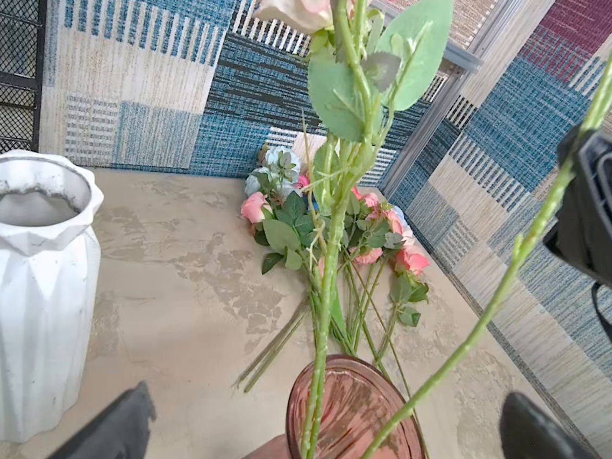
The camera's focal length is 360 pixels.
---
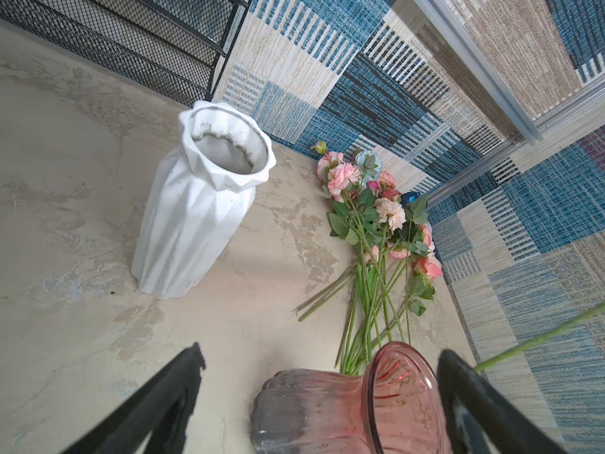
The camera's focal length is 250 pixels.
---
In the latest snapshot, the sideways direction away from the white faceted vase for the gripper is right.
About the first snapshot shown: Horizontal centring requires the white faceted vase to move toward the right.
